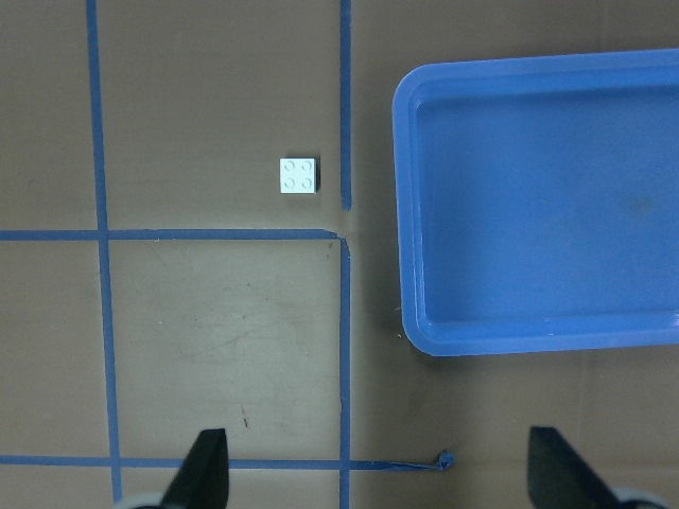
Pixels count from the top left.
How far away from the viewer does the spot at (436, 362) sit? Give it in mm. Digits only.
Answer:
495
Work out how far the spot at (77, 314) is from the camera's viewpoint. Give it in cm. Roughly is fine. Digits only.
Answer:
50
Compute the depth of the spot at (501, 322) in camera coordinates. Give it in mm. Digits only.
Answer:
485
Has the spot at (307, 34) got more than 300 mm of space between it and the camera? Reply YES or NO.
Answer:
YES
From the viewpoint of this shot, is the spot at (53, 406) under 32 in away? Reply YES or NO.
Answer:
YES
